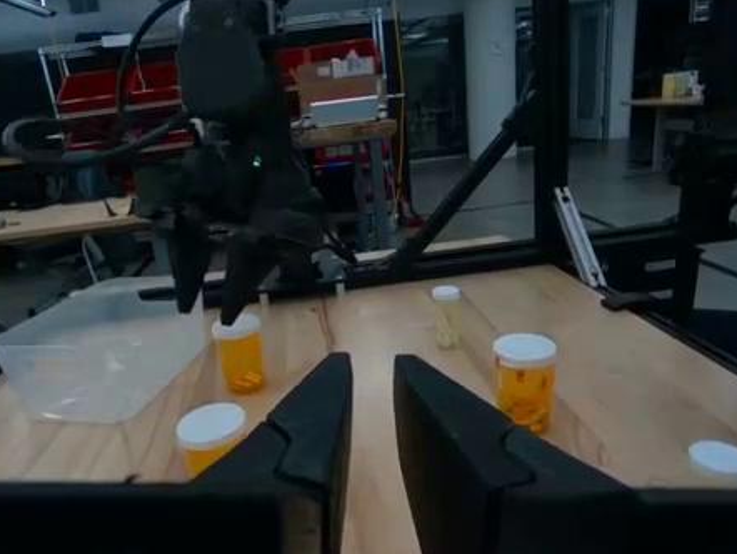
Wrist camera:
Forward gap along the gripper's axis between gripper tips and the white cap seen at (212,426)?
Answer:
about 20.0 cm
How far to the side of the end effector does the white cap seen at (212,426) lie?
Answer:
left 8.8 cm
